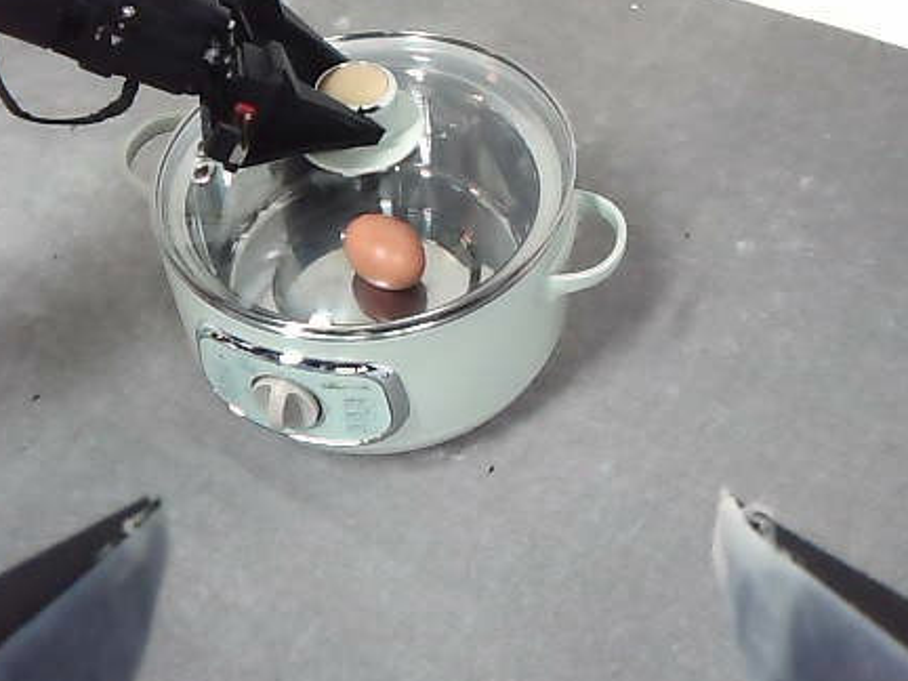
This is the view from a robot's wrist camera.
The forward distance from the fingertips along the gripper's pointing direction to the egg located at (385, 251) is seventeen inches.
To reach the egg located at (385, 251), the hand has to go left.
